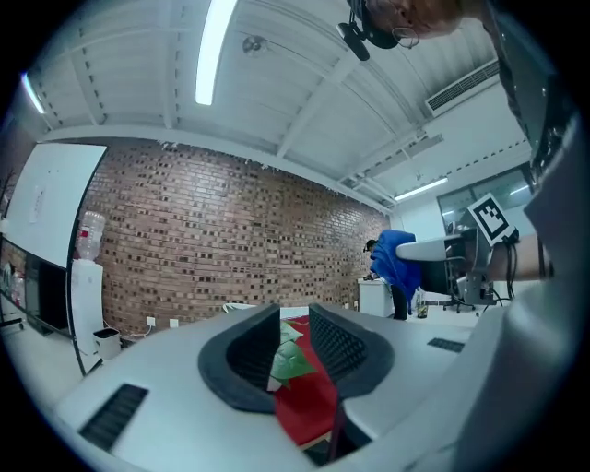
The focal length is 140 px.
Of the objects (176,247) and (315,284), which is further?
(315,284)

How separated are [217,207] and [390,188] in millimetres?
4214

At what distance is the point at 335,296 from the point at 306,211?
1553mm

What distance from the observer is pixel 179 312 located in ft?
3.662

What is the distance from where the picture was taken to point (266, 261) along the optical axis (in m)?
1.776

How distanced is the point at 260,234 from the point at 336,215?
1.615 metres

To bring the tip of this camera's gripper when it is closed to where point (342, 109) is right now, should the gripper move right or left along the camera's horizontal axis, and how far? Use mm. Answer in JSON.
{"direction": "right", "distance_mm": 652}

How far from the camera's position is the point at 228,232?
5.263 ft

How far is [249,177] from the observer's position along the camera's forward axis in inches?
76.16

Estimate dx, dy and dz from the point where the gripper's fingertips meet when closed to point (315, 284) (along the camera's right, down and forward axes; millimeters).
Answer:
(276, 777, 1989)

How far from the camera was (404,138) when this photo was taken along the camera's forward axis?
1.712 metres

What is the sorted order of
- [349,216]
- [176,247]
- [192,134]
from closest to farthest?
1. [176,247]
2. [192,134]
3. [349,216]

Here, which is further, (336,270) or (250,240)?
(336,270)

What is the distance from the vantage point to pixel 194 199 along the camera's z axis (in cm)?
147.3

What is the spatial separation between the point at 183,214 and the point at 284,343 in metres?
1.799

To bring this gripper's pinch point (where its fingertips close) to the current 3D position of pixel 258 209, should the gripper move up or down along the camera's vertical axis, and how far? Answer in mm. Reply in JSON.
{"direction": "up", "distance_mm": 355}

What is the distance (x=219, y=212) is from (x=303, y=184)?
4.928ft

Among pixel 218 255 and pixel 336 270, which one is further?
pixel 336 270

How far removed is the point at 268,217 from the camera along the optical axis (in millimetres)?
1941

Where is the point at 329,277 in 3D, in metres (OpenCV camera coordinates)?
(0.544, 0.793, 2.282)

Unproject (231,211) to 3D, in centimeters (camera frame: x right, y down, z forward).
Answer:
(-84.1, -25.5, 168.6)

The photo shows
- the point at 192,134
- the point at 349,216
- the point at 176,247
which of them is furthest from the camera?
the point at 349,216

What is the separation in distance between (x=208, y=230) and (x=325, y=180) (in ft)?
7.754

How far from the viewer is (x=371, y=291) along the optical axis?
7.758 ft

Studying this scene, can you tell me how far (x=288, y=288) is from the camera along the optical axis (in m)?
1.845

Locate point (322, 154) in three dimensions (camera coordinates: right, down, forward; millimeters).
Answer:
(487, -1529, 2552)

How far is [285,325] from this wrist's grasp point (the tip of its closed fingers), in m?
0.204
